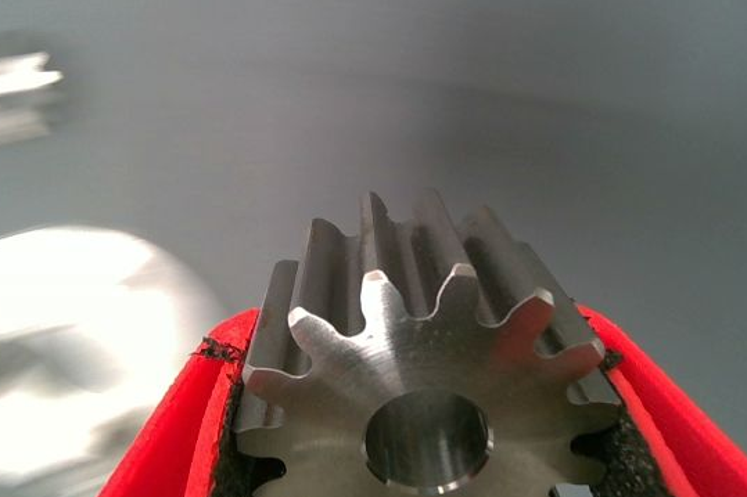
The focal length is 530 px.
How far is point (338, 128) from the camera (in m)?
0.211
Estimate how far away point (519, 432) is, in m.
0.070
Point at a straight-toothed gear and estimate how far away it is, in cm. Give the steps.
Location: (426, 380)
Opposite edges: (248, 355), (602, 355)
Size in pixels = 602 - 248 = 354 px
Actual size ≈ 4.5 cm
Depth = focal length * actual size / size in pixels = 530 * 4.5 / 354 = 6.7 cm
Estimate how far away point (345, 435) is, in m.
0.069
